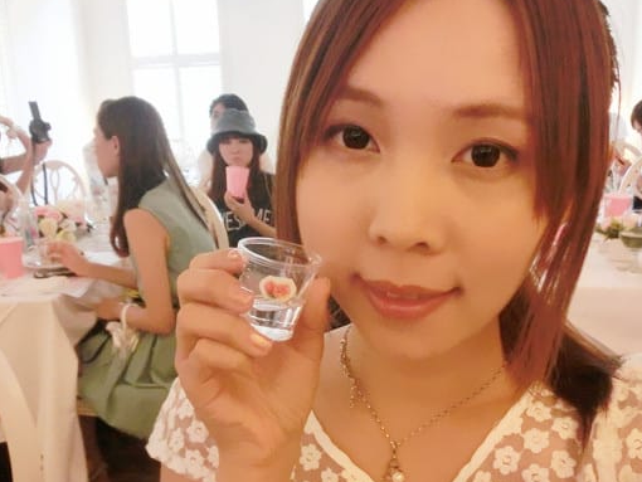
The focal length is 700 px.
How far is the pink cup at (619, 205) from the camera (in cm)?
242.5
